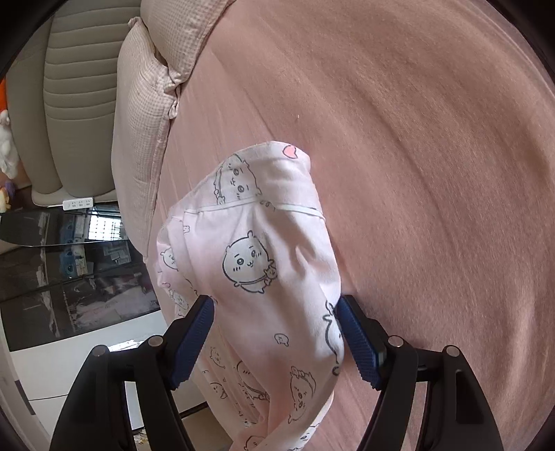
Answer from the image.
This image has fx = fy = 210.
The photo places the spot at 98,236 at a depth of 120 cm.
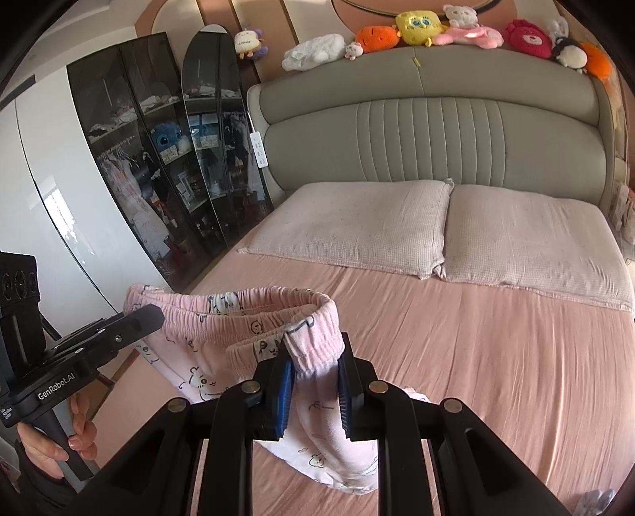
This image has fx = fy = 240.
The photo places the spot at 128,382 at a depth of 56 cm.
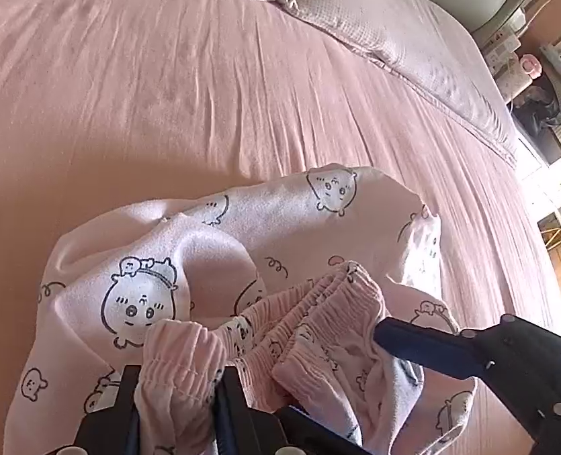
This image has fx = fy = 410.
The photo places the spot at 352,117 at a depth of 45 cm.
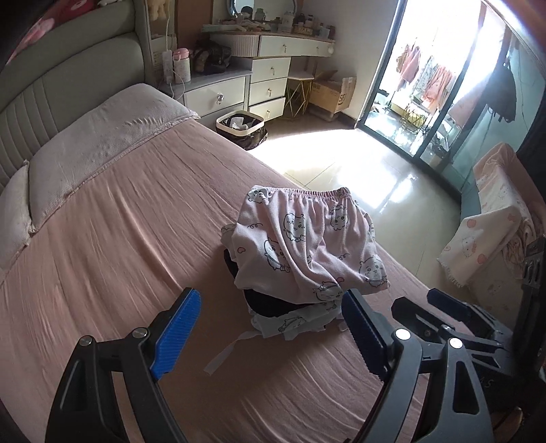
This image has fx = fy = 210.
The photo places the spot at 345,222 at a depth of 28 cm.
